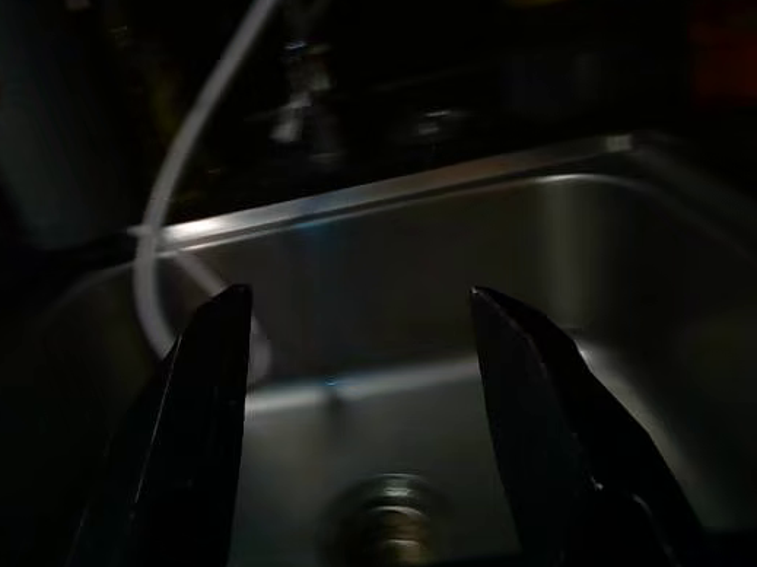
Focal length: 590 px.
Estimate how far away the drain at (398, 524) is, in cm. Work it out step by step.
Real span ≈ 9.2 cm
Edges: (325, 524), (439, 524)
Span in pixels = 439 − 325 = 114 px
Depth = focal length × real span / span in pixels = 590 × 9.2 / 114 = 47.6 cm
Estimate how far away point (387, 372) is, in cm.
56.3
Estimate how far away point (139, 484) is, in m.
0.064
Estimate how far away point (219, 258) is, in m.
0.549
